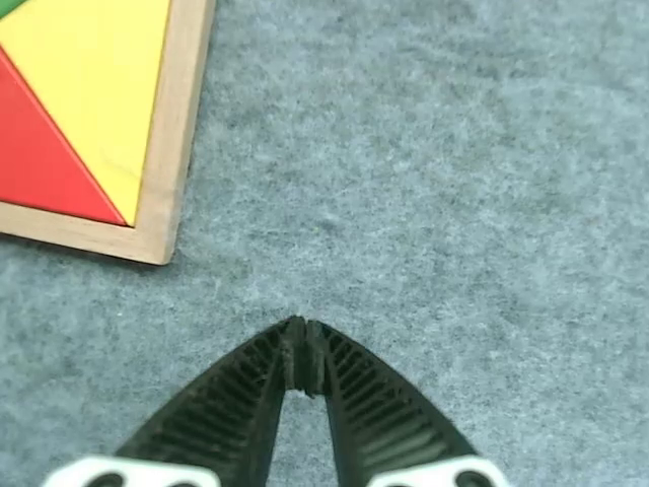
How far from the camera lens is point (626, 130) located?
149 millimetres

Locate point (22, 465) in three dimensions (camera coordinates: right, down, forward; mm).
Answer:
(-110, 78, 159)

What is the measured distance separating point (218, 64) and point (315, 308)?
3.33 inches

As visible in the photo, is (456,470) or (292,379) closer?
(456,470)

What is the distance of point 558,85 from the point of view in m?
0.15

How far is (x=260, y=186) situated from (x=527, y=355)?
108mm

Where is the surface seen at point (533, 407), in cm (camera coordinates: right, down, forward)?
(7.0, 5.7, 16.1)

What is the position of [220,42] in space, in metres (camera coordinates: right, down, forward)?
(-0.036, -0.063, 0.143)

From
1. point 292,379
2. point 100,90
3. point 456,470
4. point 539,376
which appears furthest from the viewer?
point 539,376

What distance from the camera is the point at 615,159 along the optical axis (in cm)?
14.9

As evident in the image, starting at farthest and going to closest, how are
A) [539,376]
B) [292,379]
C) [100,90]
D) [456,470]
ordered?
[539,376], [100,90], [292,379], [456,470]

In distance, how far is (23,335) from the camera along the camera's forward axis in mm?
153

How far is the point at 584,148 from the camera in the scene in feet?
0.49

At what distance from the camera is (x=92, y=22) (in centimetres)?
13.3

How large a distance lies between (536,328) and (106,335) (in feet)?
0.48

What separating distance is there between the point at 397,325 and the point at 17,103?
0.14 metres

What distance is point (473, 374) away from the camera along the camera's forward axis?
0.523 ft

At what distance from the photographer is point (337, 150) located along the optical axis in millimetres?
148

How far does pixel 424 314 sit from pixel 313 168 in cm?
6.1

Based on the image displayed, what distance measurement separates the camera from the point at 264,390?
0.10m

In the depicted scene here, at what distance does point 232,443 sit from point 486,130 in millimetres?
119

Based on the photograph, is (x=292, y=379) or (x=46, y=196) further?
(x=46, y=196)

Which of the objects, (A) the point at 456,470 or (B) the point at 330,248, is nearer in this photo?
(A) the point at 456,470
